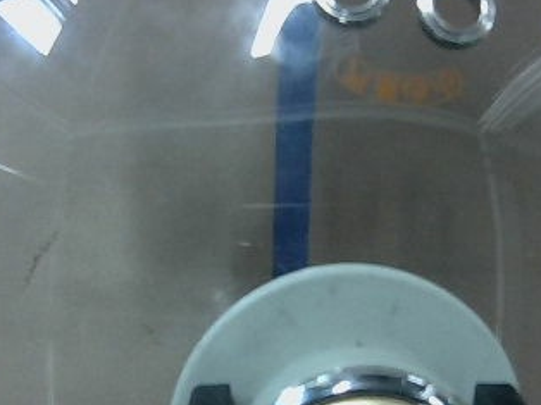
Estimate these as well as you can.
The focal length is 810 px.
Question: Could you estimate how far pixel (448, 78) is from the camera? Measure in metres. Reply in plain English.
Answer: The camera is separated from pixel (448, 78) by 0.219 metres.

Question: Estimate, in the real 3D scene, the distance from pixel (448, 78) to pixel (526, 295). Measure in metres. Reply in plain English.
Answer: From pixel (448, 78) to pixel (526, 295) it is 0.066 metres.

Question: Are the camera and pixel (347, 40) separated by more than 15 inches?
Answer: no

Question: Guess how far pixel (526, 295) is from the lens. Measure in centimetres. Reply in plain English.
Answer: Pixel (526, 295) is at a depth of 22.9 centimetres.

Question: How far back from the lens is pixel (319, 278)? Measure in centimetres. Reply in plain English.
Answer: Pixel (319, 278) has a depth from the camera of 14.6 centimetres.

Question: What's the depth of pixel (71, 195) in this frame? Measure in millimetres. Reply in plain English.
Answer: The camera sees pixel (71, 195) at a depth of 221 millimetres.

